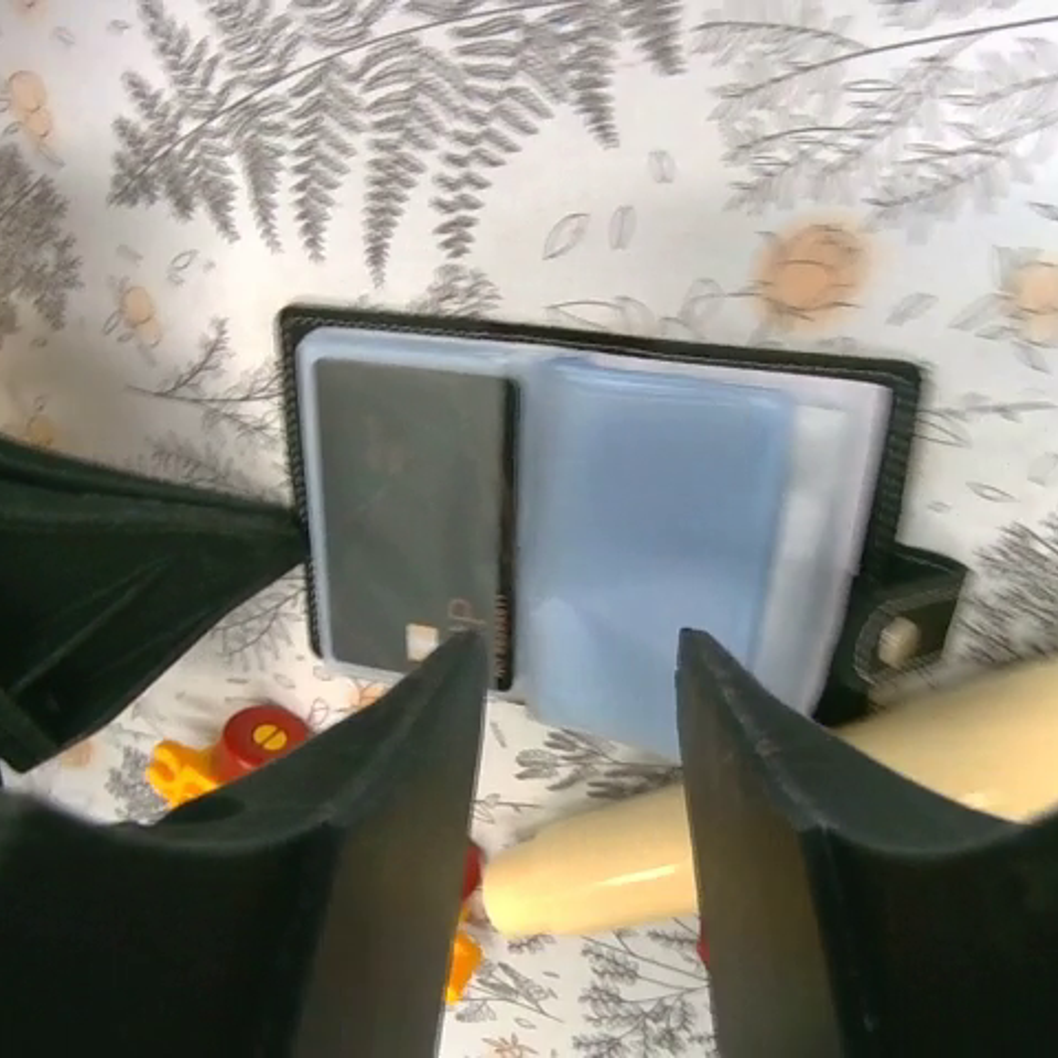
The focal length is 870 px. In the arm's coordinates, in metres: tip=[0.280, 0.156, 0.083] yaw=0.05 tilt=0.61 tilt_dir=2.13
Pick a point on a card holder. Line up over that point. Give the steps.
Card holder: at (882, 585)
Where the gripper would land: (665, 540)
Offset right in the image ≈ 0.049 m
Offset up in the image ≈ 0.002 m
Image right, in the arm's axes = (cos(yaw), sin(yaw)) = (cos(0.05), sin(0.05)) = (0.999, 0.050)
Image up, in the arm's axes = (-sin(yaw), cos(yaw)) = (-0.050, 0.999)
Move = offset right · image right + offset up · image up = 0.049 · (0.999, 0.050) + 0.002 · (-0.050, 0.999) = (0.049, 0.004) m
Target = tip + move = (0.280, 0.156) + (0.049, 0.004) = (0.329, 0.160) m
Distance to move = √(0.049² + 0.004²) = 0.049 m
Lined up before the move (within 0.02 m)? 0.049 ≥ 0.02, so no
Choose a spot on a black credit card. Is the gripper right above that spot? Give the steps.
Black credit card: at (417, 441)
Where the gripper would land: (665, 540)
Offset right in the image ≈ -0.063 m
Offset up in the image ≈ 0.019 m
Image right, in the arm's axes = (cos(yaw), sin(yaw)) = (cos(0.05), sin(0.05)) = (0.999, 0.050)
Image up, in the arm's axes = (-sin(yaw), cos(yaw)) = (-0.050, 0.999)
Move = offset right · image right + offset up · image up = -0.063 · (0.999, 0.050) + 0.019 · (-0.050, 0.999) = (-0.064, 0.016) m
Target = tip + move = (0.280, 0.156) + (-0.064, 0.016) = (0.216, 0.172) m
Distance to move = √((-0.064)² + 0.016²) = 0.066 m
Lined up (within 0.02 m)? 0.066 ≥ 0.02, so no
